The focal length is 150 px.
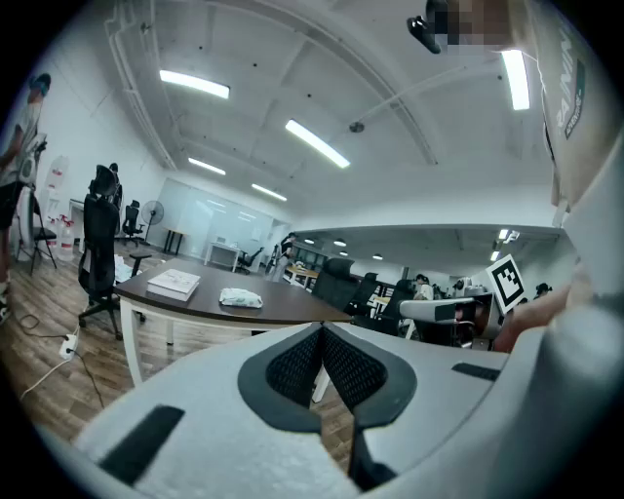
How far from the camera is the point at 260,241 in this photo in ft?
18.201

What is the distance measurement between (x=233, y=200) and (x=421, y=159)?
580.3 cm

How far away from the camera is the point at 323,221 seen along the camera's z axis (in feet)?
15.317

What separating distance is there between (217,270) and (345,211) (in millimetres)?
3471

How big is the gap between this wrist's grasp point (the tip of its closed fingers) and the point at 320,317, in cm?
74.7

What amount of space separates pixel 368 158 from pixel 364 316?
10.744ft

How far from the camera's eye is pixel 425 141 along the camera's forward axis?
1.782 metres

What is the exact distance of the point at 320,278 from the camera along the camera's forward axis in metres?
1.396

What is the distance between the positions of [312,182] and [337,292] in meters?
4.600

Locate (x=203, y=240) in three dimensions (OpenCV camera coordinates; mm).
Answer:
(-3900, -327, 4384)

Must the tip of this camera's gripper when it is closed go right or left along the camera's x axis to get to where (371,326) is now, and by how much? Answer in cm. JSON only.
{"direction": "right", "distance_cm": 73.6}

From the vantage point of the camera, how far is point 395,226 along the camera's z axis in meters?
2.671

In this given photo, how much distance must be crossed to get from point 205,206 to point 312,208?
3.915 m

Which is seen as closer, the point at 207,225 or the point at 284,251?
the point at 284,251

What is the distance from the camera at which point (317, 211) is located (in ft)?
16.692

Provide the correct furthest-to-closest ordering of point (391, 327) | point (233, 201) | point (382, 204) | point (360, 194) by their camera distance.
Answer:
point (233, 201) → point (360, 194) → point (382, 204) → point (391, 327)

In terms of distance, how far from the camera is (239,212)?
508.3 cm

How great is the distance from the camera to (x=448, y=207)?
1.868 metres

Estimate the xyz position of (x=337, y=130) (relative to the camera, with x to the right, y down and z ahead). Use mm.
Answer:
(442, -2426, 2491)

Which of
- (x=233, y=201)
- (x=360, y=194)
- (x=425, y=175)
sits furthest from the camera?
(x=233, y=201)

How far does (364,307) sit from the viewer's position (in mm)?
2256

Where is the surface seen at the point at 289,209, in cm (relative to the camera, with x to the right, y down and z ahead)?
(-115.4, -175.0, 615.2)

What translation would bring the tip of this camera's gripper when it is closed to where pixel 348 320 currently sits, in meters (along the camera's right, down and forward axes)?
(0.198, 0.393, 0.760)

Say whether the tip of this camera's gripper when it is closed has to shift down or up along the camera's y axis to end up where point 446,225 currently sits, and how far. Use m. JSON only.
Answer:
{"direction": "up", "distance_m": 0.438}

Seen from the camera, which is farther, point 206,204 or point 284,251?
point 206,204

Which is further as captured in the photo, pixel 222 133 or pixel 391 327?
pixel 222 133

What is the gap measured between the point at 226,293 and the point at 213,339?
3.819ft
